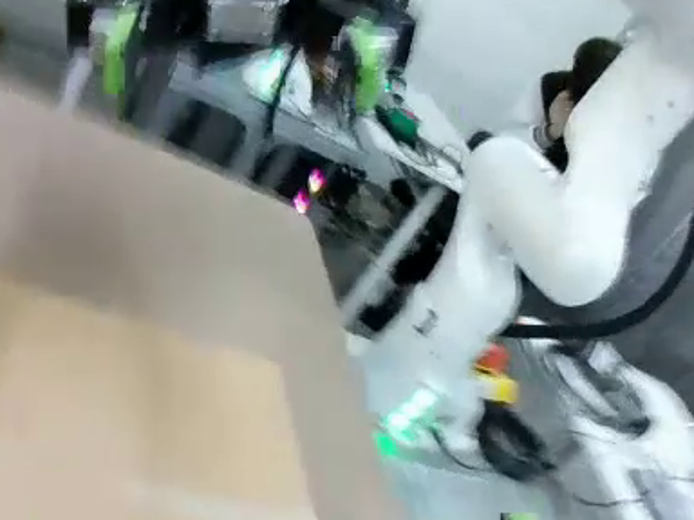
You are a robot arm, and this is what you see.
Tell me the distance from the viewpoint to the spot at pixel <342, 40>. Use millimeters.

Estimated at 275 millimeters.

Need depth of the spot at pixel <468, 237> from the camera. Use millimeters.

The camera is 783 millimeters from the spot at pixel <468, 237>.

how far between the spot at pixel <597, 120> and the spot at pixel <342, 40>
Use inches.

I get 20.7 inches.

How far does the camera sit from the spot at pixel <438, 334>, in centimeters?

Estimated at 79.4 centimeters.

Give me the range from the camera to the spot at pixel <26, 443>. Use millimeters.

It's 259 millimeters away.

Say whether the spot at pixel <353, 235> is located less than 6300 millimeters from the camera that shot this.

yes

